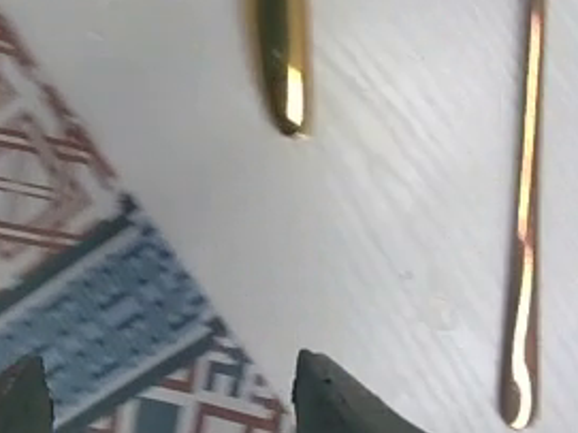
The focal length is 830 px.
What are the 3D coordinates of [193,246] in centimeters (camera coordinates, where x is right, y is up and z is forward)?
(-2.9, -0.9, 24.8)

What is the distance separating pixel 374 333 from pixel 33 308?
10.4 cm

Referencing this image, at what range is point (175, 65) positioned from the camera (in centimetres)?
24.0

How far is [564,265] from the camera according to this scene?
257mm

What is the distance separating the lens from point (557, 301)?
25.8 centimetres

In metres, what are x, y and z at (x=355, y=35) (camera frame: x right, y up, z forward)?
(0.018, 0.051, 0.243)

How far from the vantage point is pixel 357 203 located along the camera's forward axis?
0.820 feet

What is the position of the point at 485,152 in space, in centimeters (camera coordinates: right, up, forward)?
(5.5, 1.8, 25.1)

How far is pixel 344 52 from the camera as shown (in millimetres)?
244

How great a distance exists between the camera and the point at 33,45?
0.777 feet

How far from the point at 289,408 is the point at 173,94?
10.1 cm

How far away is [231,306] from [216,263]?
0.045ft

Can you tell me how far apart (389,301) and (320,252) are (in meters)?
0.026

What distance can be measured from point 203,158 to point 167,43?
0.113ft

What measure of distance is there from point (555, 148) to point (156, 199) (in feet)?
0.380

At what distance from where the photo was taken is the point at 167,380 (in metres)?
0.252

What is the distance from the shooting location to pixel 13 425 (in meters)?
0.109

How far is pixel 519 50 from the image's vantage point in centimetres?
24.8
